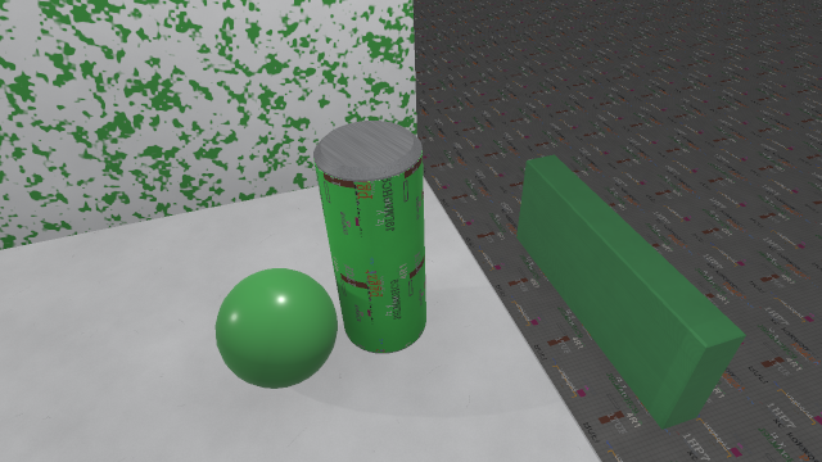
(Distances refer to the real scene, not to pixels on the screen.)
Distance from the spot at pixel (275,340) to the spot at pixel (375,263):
6.3 cm
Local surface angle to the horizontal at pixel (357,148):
0 deg
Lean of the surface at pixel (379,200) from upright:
0 deg
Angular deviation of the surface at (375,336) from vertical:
0 deg
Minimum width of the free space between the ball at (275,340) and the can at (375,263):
0.5 cm
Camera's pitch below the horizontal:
39 deg
